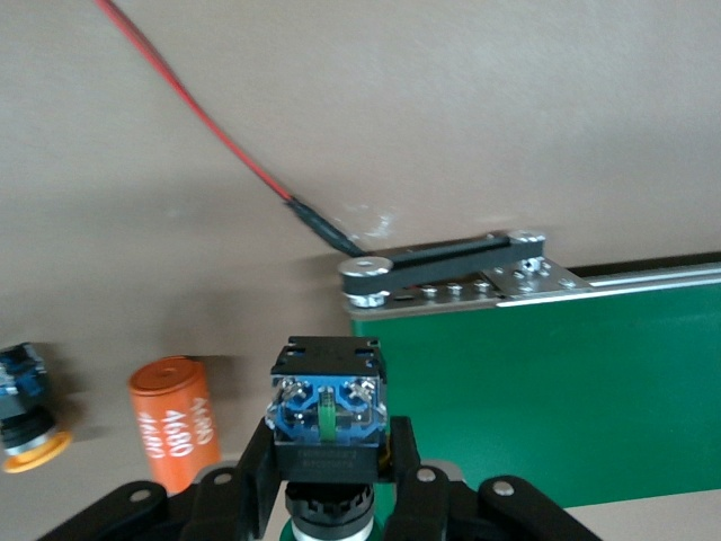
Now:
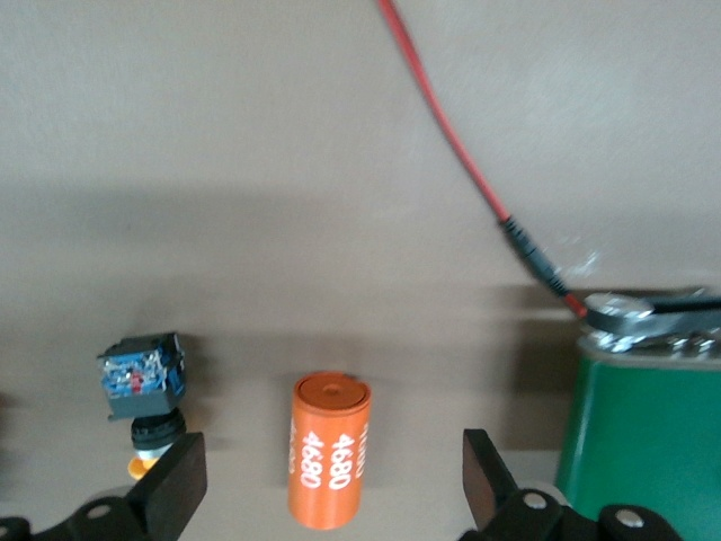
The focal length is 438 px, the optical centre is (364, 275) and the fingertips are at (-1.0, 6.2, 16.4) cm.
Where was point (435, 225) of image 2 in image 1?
[227, 214]
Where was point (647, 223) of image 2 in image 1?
[428, 181]
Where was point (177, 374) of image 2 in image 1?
[33, 378]
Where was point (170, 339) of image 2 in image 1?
[21, 349]
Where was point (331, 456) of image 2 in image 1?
[164, 430]
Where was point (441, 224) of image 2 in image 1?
[232, 212]
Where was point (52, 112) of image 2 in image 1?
out of view
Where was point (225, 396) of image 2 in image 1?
[89, 390]
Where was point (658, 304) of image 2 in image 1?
[399, 261]
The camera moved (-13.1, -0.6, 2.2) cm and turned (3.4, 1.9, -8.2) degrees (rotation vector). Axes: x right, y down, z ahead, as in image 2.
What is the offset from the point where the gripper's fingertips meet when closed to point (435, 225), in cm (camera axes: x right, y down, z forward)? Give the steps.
Same point in image 1: (227, 214)
Lens distortion: small
Without the rotation = (227, 214) rotated by (-3.4, -1.9, 8.2) degrees = (220, 220)
Parallax in x = 220 - 435 = -215 px
Pixels from centre = 220 - 364 = -144 px
Depth = (focal length · move right - pixels from centre · move ahead) / parallax = (438 · (-13.1) - (-144) · 2.2) / (-215) = (-5737.8 - (-316.8)) / (-215) = -5421 / (-215) = 25.2 cm
Right of the camera = (x - centre x) · depth / focal length = (435 - 364) · 25.2 / 438 = 4.1 cm
Down from the camera = (y - centre y) · depth / focal length = (225 - 275) · 25.2 / 438 = -2.9 cm
From the fingertips = (right, down, depth) - fingertips = (4.1, -2.9, 25.2) - (-1.0, 6.2, 16.4) = (5.1, -9.1, 8.8) cm
Between the fingers? no
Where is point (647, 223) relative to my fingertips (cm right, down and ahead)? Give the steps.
Same point in image 1: (428, 181)
Lens distortion: small
Without the rotation = (428, 181) rotated by (-3.4, -1.9, 8.2) degrees = (423, 217)
Parallax in x = 423 - 647 = -224 px
Pixels from centre = 423 - 364 = 59 px
Depth = (focal length · move right - pixels from centre · move ahead) / parallax = (438 · (-13.1) - 59 · 2.2) / (-224) = (-5737.8 - 129.8) / (-224) = -5867.6 / (-224) = 26.2 cm
Right of the camera ≈ 17.1 cm
Down from the camera ≈ -3.1 cm
From the fingertips = (right, down, depth) - fingertips = (17.1, -3.1, 26.2) - (-1.0, 6.2, 16.4) = (18.1, -9.3, 9.8) cm
Between the fingers? no
